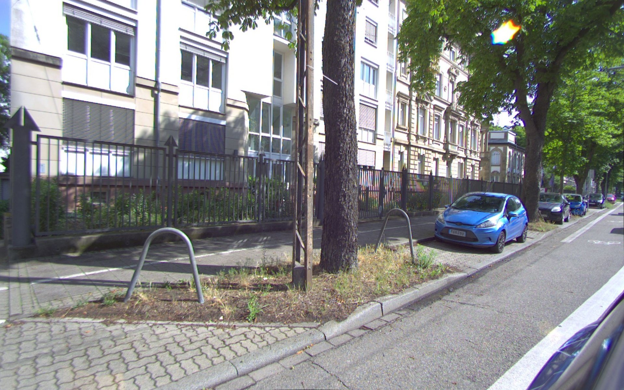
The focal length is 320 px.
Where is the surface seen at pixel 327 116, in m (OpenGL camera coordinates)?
(0.29, 1.08, -4.81)

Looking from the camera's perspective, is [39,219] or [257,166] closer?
[39,219]

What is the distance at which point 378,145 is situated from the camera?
909 inches

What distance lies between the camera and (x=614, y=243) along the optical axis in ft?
31.3

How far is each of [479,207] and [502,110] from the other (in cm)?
738

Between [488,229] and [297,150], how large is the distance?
19.9 ft

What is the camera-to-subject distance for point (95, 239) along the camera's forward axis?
6.08m

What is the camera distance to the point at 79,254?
226 inches

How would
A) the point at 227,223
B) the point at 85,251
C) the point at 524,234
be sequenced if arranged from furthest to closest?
1. the point at 524,234
2. the point at 227,223
3. the point at 85,251

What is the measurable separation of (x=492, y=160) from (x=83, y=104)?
49232 mm

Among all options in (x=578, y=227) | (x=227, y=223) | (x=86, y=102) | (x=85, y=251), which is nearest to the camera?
(x=85, y=251)

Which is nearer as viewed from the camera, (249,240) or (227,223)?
(249,240)

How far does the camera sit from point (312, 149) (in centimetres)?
411

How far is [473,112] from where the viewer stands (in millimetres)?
16398

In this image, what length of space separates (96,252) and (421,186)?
1354 centimetres

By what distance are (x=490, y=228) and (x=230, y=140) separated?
11.0 metres

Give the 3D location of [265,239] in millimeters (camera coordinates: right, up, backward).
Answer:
(-1018, -1106, -7703)

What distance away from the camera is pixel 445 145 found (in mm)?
30856

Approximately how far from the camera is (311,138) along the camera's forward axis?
4138 millimetres

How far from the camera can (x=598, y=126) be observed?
1964 cm

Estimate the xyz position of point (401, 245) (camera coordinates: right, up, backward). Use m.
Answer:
(2.35, -1.31, -8.11)

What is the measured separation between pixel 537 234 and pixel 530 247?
8.70 feet

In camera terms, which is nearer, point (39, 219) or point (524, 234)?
point (39, 219)
